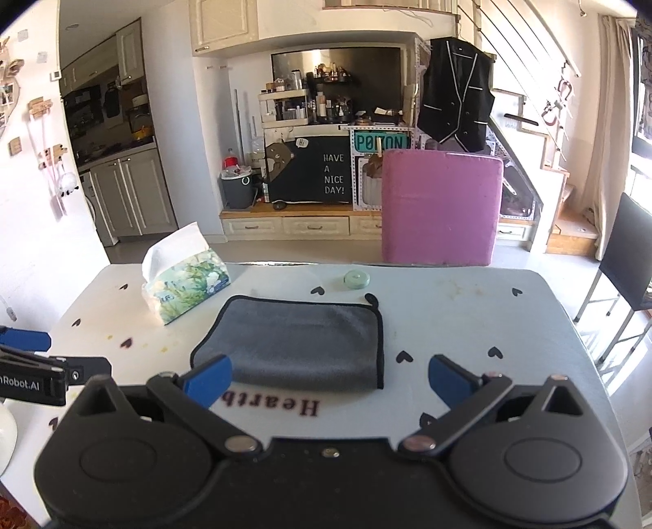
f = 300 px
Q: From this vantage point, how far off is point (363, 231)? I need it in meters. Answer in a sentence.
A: The estimated depth of point (363, 231) from the camera is 2.16 meters.
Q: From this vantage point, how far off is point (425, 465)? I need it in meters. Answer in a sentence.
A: The estimated depth of point (425, 465) from the camera is 0.05 meters.
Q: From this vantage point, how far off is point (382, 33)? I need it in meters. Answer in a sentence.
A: The estimated depth of point (382, 33) from the camera is 1.38 meters.
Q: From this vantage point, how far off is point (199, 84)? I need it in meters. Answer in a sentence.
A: The estimated depth of point (199, 84) from the camera is 1.63 meters.
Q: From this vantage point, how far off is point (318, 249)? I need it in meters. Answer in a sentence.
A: The estimated depth of point (318, 249) from the camera is 2.15 meters.
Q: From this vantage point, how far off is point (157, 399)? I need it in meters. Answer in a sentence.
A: The estimated depth of point (157, 399) from the camera is 0.07 meters.
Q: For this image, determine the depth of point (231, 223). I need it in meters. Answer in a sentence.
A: Measured from the camera, point (231, 223) is 2.24 meters away.
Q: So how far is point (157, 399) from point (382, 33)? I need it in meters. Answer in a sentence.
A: The actual distance between point (157, 399) and point (382, 33) is close to 2.07 meters.
